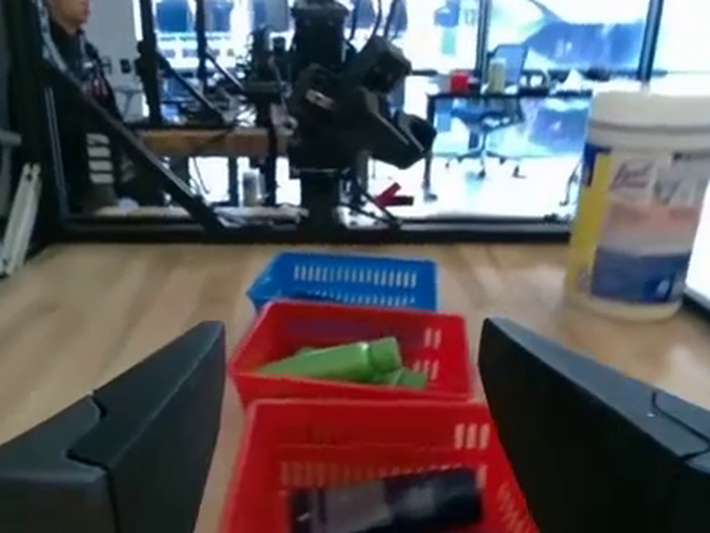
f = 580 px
1. Depth of the spot at (110, 239) from the viewer? In centimeters, please. Digits only.
75.6
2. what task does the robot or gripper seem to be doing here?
it seems to be sorting or picking items from small plastic baskets.
3. Which has the larger distance to the camera, the spot at (275, 496) or the green bottles at (349, 363)?
green bottles at (349, 363)
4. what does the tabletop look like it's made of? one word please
wood
5. which of the spot at (572, 137) and the spot at (540, 296) does the camera see from farther away
spot at (572, 137)
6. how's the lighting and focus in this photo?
the photo is a bit blurry, with bright light coming through the windows in the background.
